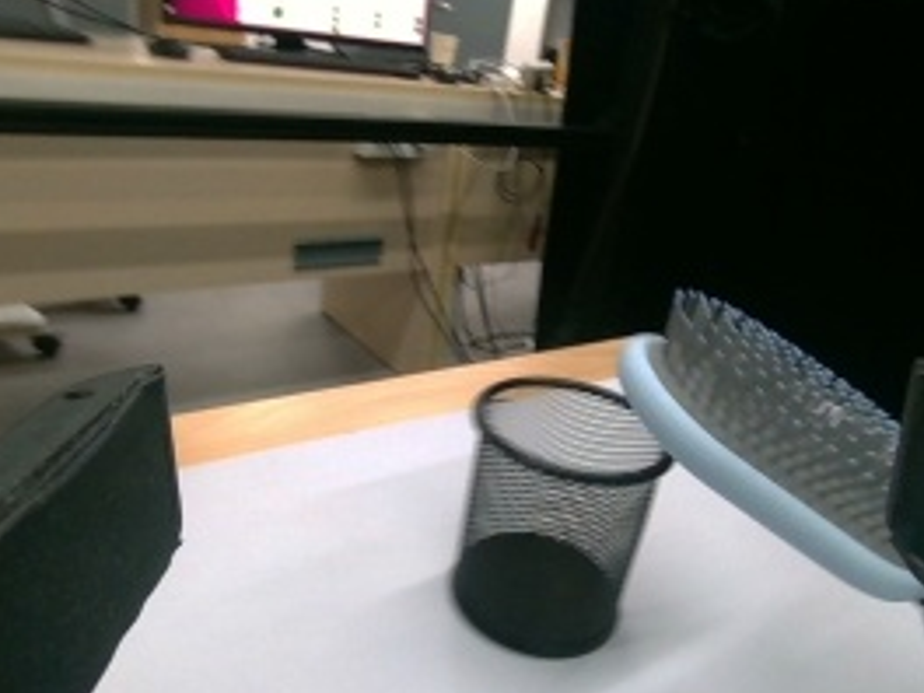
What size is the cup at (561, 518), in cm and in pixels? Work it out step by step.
Physical size ≈ 12.5 cm
Edges: (543, 657), (579, 382)
Apparent size = √((579 − 543)² + (657 − 382)²) = 277 px
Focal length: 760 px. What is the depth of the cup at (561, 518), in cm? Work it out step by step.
Distance from the camera = focal length × physical size / apparent size = 760 × 12.5 / 277 = 34.3 cm
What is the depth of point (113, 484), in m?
0.08
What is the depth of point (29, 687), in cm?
6.4
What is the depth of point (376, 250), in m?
1.68
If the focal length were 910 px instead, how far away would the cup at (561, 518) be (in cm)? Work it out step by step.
Distance from the camera = focal length × physical size / apparent size = 910 × 12.5 / 277 = 41.1 cm
